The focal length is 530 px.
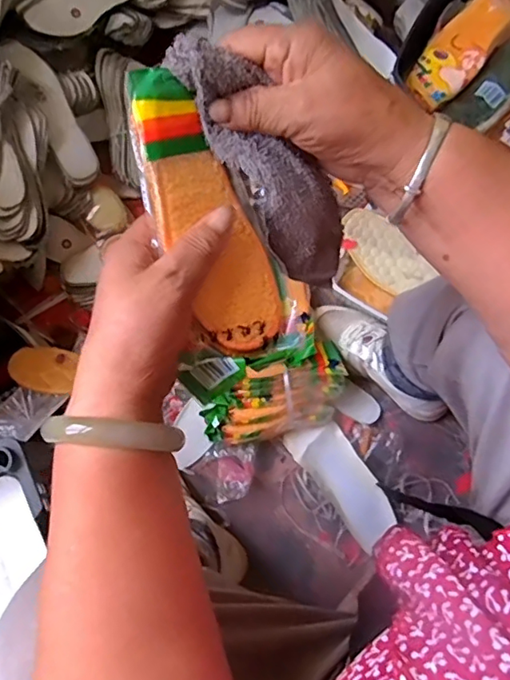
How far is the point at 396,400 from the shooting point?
0.82m

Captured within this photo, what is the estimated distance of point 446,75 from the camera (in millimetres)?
641

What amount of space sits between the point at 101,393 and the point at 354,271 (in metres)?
0.61

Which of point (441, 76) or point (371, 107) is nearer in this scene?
point (371, 107)

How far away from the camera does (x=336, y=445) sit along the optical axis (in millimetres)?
778

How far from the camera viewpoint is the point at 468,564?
0.941ft

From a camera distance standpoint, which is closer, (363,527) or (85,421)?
(85,421)

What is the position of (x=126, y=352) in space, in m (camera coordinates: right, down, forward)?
(-0.065, 0.007, 0.263)

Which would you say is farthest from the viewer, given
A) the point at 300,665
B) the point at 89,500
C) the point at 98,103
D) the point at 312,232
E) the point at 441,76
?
the point at 98,103

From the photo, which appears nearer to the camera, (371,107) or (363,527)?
(371,107)

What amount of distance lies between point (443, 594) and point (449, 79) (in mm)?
587

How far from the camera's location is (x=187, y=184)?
0.966 feet

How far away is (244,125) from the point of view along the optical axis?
0.962 ft

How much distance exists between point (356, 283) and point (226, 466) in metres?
0.34

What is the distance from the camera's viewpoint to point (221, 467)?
2.545ft

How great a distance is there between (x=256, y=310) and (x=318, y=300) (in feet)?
1.80

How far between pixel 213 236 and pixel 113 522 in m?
0.15

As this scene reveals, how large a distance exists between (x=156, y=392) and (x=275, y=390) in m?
0.48

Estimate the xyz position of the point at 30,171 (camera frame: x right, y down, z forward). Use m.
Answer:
(-0.330, -0.247, 0.766)

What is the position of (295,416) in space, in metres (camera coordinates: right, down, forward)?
(0.056, 0.108, 0.746)

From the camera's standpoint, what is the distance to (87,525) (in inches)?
9.78

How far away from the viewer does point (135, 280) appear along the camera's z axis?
10.50 inches

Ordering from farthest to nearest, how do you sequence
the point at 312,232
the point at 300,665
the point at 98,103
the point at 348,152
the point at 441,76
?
the point at 98,103, the point at 441,76, the point at 300,665, the point at 312,232, the point at 348,152
